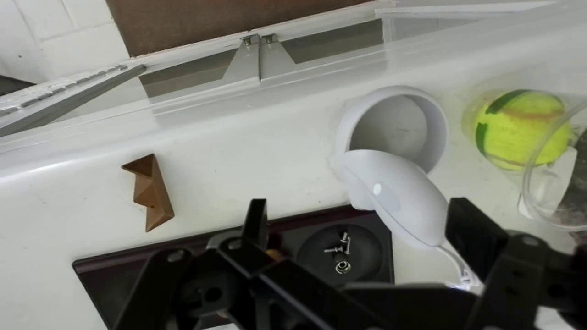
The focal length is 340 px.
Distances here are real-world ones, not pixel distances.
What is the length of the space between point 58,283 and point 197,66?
86.3 cm

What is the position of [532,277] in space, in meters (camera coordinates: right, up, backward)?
(0.063, -0.029, -0.090)

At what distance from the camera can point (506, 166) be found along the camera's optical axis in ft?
0.841

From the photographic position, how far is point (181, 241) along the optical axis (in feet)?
1.040

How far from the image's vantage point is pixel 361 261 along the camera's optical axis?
34.3 centimetres

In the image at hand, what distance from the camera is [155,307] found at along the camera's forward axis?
86 millimetres

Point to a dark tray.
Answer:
[114,270]

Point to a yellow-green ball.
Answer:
(523,130)

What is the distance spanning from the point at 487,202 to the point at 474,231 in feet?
0.808

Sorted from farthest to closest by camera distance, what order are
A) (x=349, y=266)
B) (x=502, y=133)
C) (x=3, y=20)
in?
(x=3, y=20) → (x=349, y=266) → (x=502, y=133)

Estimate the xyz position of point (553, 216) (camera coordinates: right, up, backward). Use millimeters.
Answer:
(260, -49, -339)

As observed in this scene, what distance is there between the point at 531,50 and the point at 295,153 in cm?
22.0

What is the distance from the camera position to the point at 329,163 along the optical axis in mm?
306

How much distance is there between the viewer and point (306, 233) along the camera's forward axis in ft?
1.068

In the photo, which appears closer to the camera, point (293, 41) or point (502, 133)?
point (502, 133)

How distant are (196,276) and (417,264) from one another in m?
0.309

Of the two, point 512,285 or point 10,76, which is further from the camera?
point 10,76

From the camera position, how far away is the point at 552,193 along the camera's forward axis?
332mm

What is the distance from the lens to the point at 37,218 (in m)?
0.294
